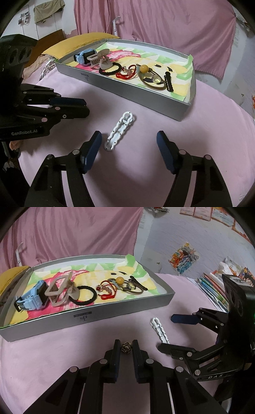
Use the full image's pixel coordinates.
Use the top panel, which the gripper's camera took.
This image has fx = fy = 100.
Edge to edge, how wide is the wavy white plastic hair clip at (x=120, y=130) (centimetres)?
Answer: 1.5 centimeters
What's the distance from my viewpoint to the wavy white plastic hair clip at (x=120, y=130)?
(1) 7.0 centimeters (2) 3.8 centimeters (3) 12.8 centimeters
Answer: (3)
